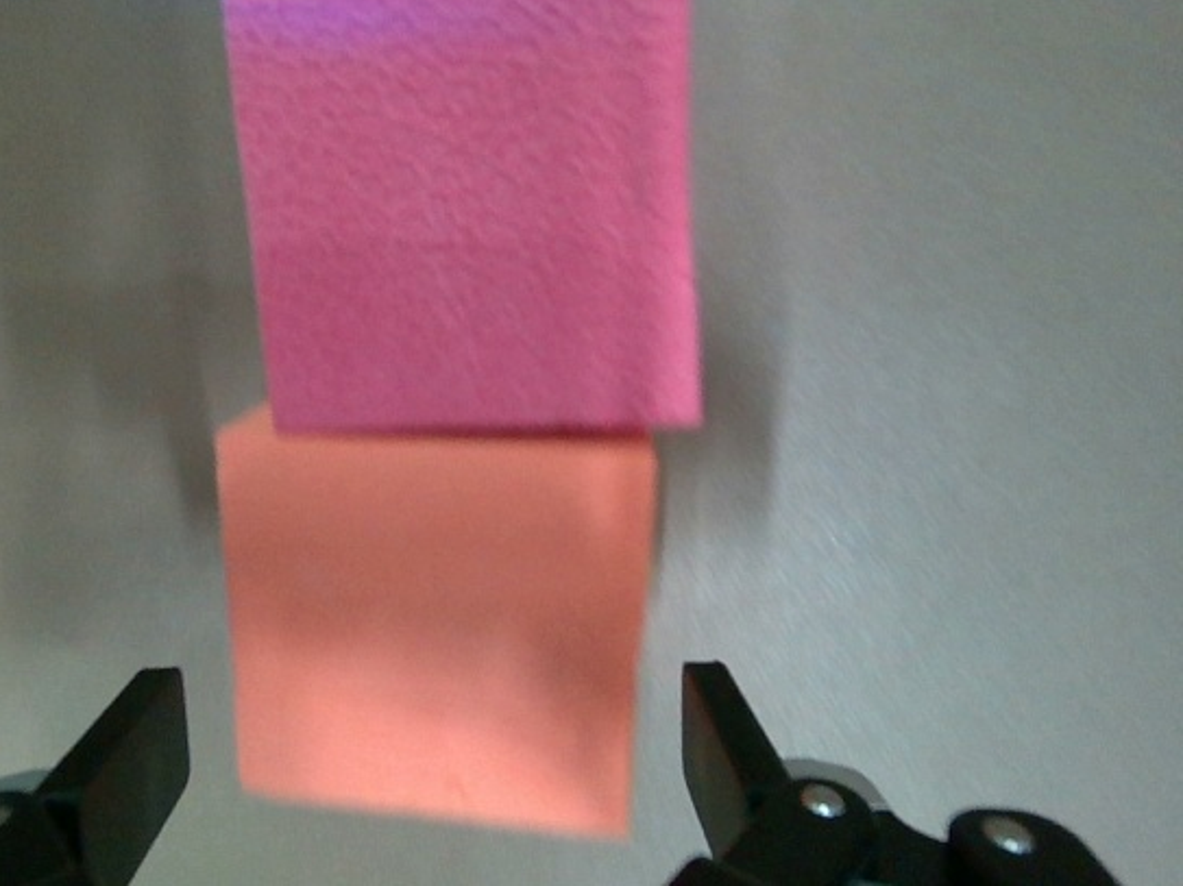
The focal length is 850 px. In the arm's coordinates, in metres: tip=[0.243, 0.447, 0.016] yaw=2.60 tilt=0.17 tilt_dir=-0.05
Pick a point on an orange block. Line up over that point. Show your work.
Orange block: at (434, 625)
Going straight down, the gripper lands at: (435, 673)
Gap right in the picture: about 0.006 m
Gap up in the picture: about 0.026 m
Picture right, in the arm's axes = (cos(yaw), sin(yaw)) = (cos(2.60), sin(2.60)) = (-0.857, 0.516)
Picture up, in the arm's axes = (-sin(yaw), cos(yaw)) = (-0.516, -0.857)
Move = gap right * picture right + gap up * picture up = 0.006 * (-0.857, 0.516) + 0.026 * (-0.516, -0.857) = (-0.019, -0.019) m
Target = tip + move = (0.243, 0.447) + (-0.019, -0.019) = (0.224, 0.428) m
Length of the move = sqrt((-0.019)^2 + (-0.019)^2) = 0.027 m
Lined up before moving (within 0.02 m)? 0.027 >= 0.02, so no
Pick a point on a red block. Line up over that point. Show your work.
Red block: at (467, 192)
Going straight down, the gripper lands at: (435, 673)
Gap right in the picture: about 0.014 m
Gap up in the picture: about 0.091 m
Picture right, in the arm's axes = (cos(yaw), sin(yaw)) = (cos(2.60), sin(2.60)) = (-0.857, 0.516)
Picture up, in the arm's axes = (-sin(yaw), cos(yaw)) = (-0.516, -0.857)
Move = gap right * picture right + gap up * picture up = 0.014 * (-0.857, 0.516) + 0.091 * (-0.516, -0.857) = (-0.059, -0.071) m
Target = tip + move = (0.243, 0.447) + (-0.059, -0.071) = (0.184, 0.376) m
Length of the move = sqrt((-0.059)^2 + (-0.071)^2) = 0.092 m
Lined up before moving (within 0.02 m)? 0.092 >= 0.02, so no
